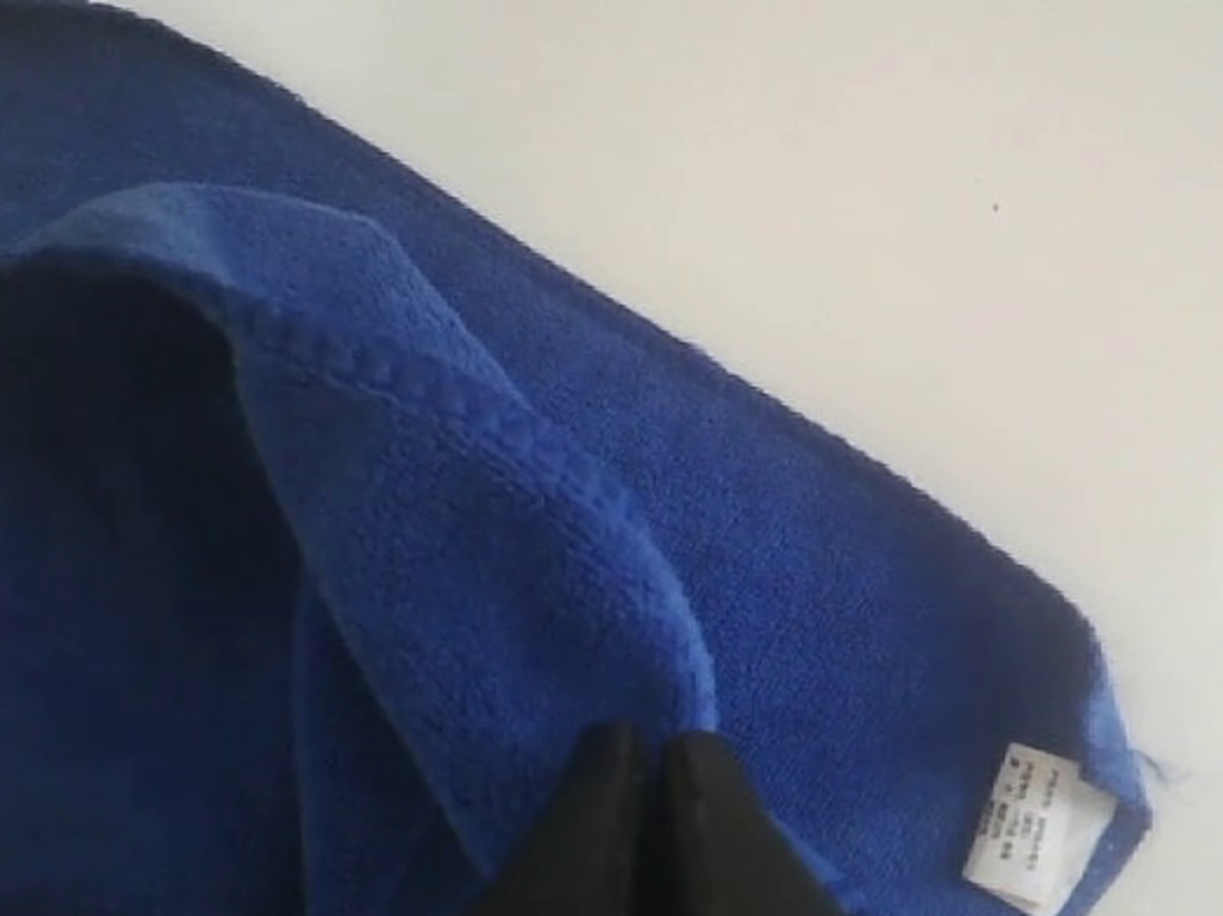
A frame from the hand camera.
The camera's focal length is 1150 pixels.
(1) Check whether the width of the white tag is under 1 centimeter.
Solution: No.
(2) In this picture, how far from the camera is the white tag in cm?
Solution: 19.6 centimeters.
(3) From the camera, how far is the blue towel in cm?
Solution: 13.8 centimeters.
